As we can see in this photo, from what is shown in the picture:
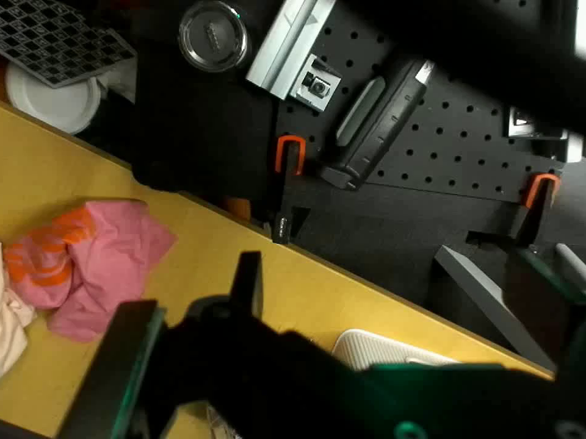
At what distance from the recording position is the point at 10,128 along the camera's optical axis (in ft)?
1.908

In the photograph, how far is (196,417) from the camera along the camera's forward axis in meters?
0.713

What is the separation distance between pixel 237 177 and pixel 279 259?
0.442 ft

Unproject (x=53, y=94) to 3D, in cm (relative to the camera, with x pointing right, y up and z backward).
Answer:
(-33.6, 17.6, -63.9)

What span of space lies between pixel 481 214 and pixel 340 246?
863 millimetres

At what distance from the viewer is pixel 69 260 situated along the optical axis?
57.0cm

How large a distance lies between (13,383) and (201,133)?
0.483 m

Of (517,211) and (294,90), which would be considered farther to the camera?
(517,211)

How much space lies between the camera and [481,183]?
612 millimetres

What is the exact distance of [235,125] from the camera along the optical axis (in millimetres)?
566

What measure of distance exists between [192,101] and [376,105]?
0.742 ft

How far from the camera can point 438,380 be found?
8.5cm

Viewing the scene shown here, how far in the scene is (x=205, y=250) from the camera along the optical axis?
634 mm

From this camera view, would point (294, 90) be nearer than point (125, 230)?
Yes

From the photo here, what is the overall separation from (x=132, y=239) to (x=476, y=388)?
0.582 metres

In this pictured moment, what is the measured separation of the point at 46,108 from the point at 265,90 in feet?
1.064

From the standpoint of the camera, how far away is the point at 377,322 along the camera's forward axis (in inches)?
26.47

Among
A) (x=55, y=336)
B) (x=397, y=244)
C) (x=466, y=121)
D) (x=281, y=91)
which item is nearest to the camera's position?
(x=281, y=91)

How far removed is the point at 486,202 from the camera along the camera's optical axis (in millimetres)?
623

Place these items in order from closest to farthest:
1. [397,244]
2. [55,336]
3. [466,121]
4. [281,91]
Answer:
[281,91]
[466,121]
[55,336]
[397,244]

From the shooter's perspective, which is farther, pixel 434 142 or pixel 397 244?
pixel 397 244

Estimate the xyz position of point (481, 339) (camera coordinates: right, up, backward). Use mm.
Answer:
(297, -190, -697)

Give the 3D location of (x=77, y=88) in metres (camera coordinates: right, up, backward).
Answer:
(-0.303, 0.186, -0.643)
